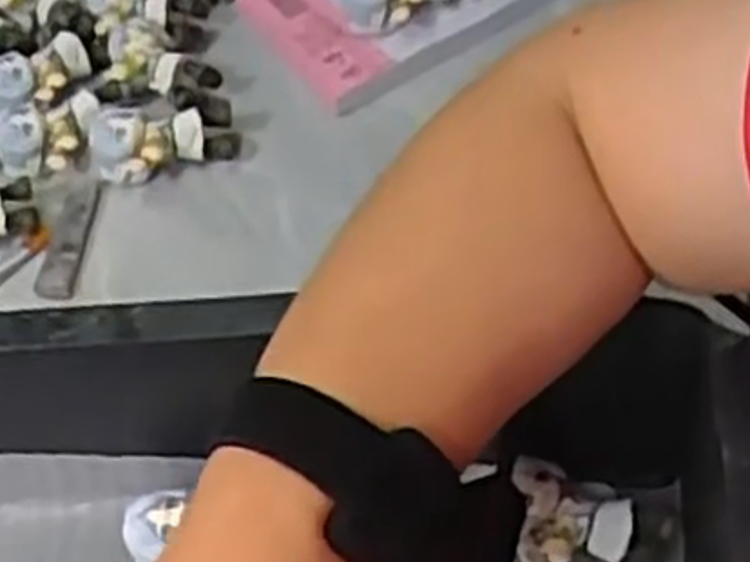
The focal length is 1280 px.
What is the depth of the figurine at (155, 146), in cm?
57.0
